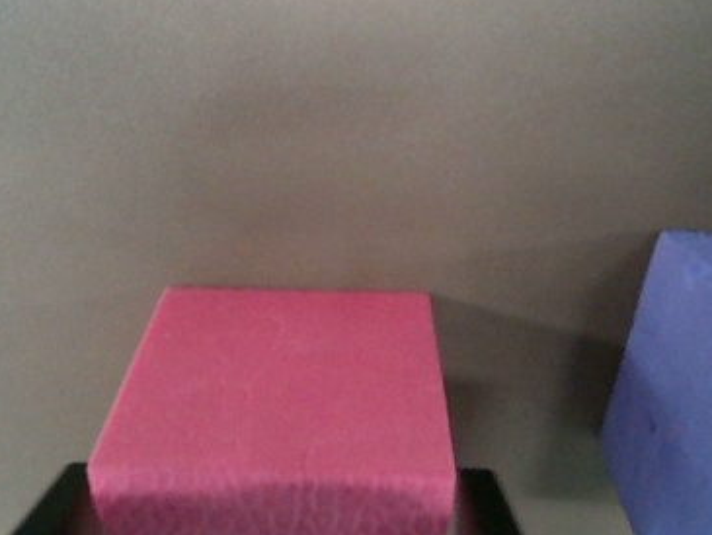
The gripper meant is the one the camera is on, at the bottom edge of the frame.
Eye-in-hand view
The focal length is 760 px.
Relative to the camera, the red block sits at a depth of 12.2 cm.
